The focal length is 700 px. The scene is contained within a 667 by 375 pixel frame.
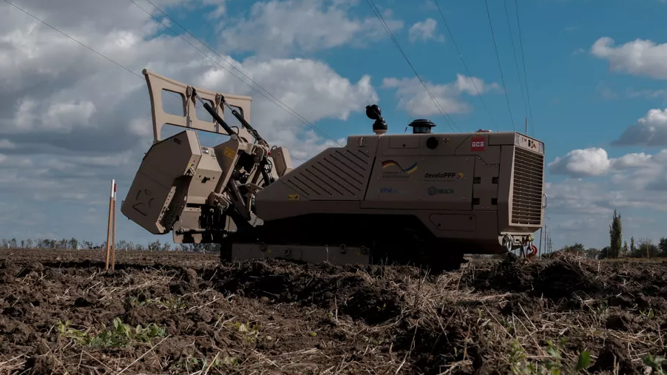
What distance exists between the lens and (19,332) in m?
5.51

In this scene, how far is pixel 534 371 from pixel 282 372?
1.87m

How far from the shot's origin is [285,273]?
840 cm

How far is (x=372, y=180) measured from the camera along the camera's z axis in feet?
35.5

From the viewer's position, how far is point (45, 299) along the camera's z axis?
6596 mm

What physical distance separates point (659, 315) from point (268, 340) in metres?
3.69

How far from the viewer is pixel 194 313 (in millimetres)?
6522

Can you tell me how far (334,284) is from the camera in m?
7.78

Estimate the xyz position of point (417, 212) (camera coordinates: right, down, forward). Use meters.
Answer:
(1.27, 0.38, 10.46)

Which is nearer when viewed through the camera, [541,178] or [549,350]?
[549,350]

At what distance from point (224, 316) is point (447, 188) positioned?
466cm

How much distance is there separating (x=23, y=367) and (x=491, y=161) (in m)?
6.92

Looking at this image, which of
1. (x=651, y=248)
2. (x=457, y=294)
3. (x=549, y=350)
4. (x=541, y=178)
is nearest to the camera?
(x=549, y=350)

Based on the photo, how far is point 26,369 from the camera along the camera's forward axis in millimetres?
4886

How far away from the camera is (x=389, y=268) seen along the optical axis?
9022 mm

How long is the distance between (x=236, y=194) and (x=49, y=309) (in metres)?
6.36

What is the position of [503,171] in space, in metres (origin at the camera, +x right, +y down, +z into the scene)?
(2.44, -0.22, 9.91)

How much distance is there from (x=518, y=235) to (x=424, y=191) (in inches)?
65.1

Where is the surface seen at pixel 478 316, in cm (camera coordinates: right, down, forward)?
(123, 110, 586)

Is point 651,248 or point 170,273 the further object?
point 651,248

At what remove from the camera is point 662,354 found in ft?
16.3

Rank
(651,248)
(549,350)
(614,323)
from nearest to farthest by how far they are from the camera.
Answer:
(549,350), (614,323), (651,248)

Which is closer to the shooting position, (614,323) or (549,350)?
(549,350)
